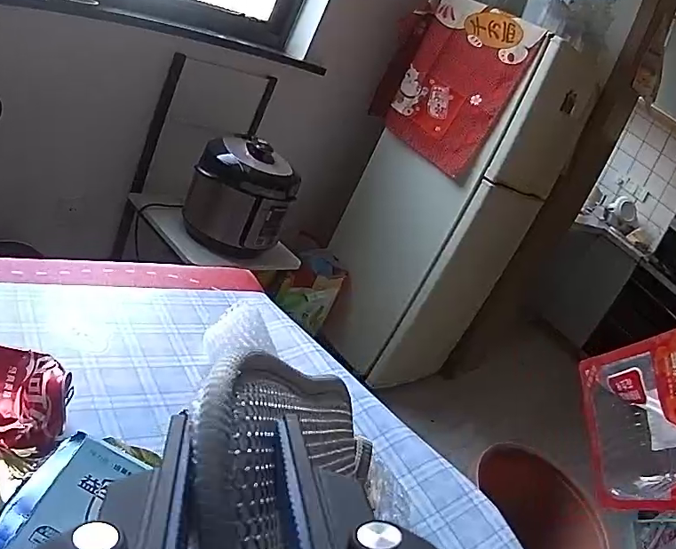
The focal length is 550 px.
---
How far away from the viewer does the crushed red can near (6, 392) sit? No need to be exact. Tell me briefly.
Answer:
Close to 0.4 m.
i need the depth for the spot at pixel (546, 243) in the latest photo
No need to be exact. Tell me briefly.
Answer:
Close to 2.1 m.
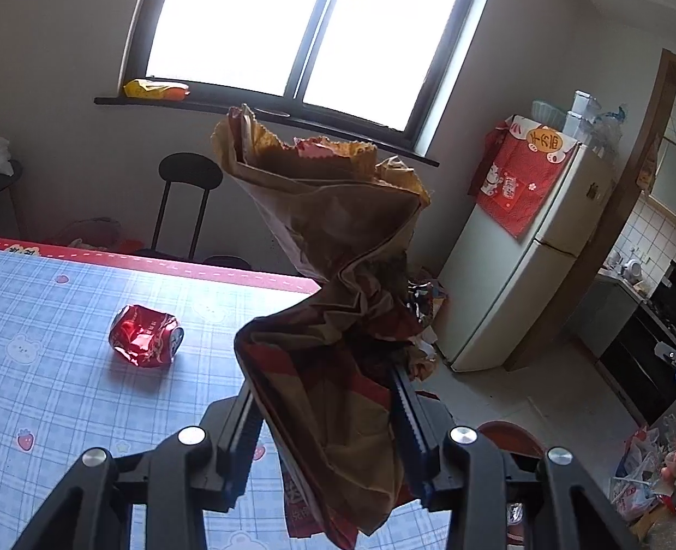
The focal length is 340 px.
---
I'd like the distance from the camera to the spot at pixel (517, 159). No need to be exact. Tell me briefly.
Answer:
Estimated at 1.4 m.
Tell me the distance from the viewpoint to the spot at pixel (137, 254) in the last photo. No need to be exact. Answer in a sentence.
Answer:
It's roughly 1.1 m from the lens.
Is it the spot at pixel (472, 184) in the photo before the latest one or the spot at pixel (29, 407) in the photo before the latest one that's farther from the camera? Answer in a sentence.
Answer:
The spot at pixel (472, 184) in the photo before the latest one is the more distant one.
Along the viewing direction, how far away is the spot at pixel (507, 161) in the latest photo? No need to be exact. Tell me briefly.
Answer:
1.5 m or so.
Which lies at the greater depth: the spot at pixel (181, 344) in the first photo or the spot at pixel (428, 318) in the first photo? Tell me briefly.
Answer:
Probably the spot at pixel (428, 318) in the first photo.
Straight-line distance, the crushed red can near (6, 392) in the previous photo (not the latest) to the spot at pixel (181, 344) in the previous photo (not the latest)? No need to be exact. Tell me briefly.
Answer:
Approximately 0.2 m.
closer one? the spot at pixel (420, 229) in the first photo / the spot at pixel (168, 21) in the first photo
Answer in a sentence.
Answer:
The spot at pixel (168, 21) in the first photo is the nearer one.
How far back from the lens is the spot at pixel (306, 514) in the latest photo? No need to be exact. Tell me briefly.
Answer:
Roughly 0.1 m from the viewpoint.
